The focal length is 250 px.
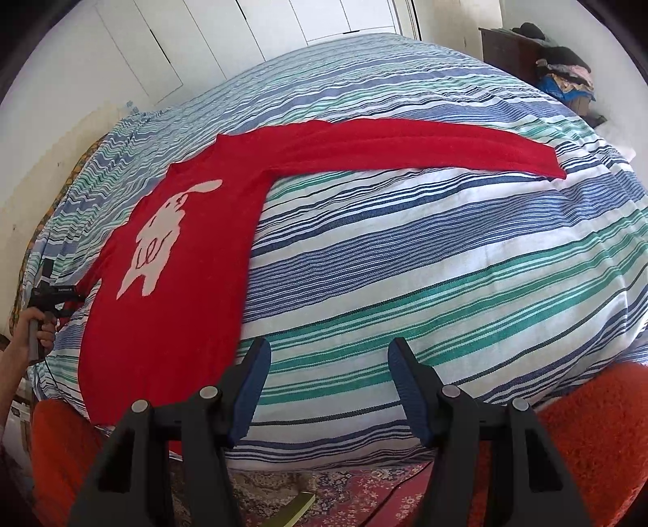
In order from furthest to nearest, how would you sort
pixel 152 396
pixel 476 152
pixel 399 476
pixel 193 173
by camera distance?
pixel 399 476 → pixel 193 173 → pixel 476 152 → pixel 152 396

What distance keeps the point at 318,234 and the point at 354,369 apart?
0.11 metres

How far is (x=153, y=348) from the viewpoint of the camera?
19.0 centimetres

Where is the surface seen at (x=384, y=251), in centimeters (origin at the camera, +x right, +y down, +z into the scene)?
(4.1, -1.8, 17.6)

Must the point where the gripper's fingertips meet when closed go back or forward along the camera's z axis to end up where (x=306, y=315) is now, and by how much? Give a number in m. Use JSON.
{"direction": "forward", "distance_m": 0.040}

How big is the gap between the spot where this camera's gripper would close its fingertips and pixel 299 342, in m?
0.04

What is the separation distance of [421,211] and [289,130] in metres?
0.26

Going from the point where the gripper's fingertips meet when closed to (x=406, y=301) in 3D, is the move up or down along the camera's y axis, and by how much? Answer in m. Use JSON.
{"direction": "up", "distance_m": 0.021}

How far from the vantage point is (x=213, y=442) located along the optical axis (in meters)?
0.05

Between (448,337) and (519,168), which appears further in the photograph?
(519,168)

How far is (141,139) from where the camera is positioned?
87.8cm

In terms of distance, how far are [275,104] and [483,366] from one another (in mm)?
572

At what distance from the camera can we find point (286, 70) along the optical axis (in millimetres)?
689

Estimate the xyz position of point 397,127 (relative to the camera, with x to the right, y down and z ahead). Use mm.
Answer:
(85, -183, 258)

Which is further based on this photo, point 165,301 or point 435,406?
point 165,301

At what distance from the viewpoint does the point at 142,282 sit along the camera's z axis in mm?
250

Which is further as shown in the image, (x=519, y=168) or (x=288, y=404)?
(x=519, y=168)

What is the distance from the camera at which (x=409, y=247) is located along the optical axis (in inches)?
6.73

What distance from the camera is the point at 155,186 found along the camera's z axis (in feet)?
1.47

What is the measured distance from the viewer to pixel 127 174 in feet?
2.25

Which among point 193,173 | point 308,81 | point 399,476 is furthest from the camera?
point 308,81

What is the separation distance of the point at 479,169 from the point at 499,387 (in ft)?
0.63

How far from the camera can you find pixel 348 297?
166 millimetres

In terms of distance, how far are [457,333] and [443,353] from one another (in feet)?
0.05

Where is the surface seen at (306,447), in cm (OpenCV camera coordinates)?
(-1.3, 10.3, 12.6)

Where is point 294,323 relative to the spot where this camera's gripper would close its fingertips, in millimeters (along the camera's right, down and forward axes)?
(-24, -5, 40)

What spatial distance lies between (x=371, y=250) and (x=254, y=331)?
104 millimetres
